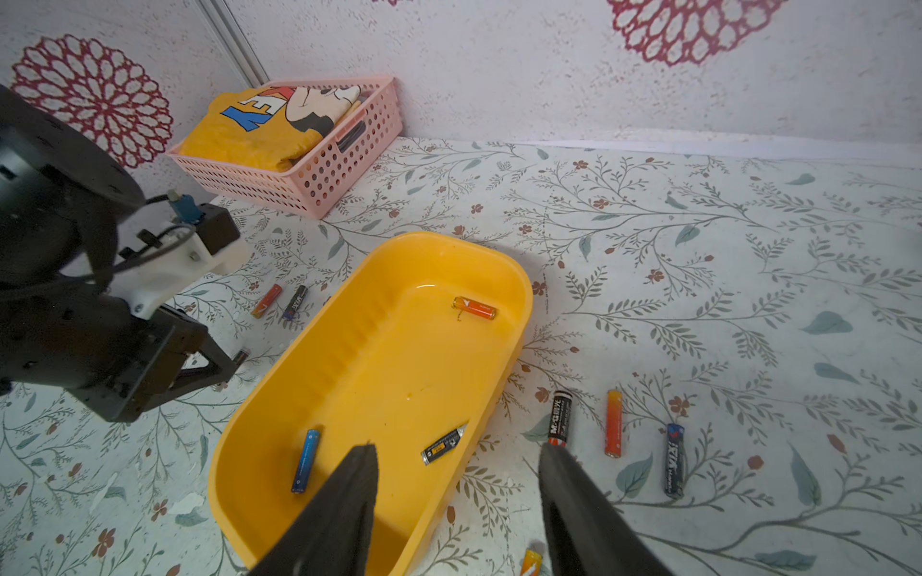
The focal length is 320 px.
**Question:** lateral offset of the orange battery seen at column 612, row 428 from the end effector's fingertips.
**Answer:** right 11.0 cm

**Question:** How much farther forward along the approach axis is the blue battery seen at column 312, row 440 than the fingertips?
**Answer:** about 12.3 cm

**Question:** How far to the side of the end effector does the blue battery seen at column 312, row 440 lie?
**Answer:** left 12.3 cm

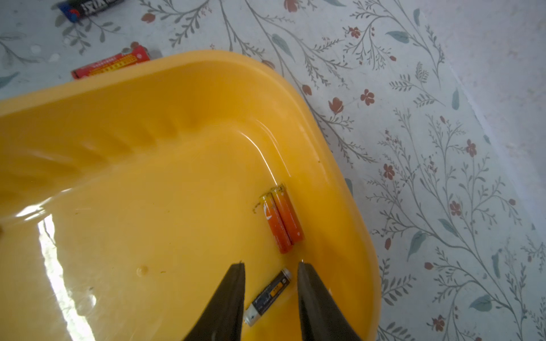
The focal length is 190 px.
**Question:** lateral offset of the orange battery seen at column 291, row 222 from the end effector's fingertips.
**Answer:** right 1.5 cm

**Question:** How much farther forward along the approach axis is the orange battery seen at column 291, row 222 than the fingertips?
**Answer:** about 5.2 cm

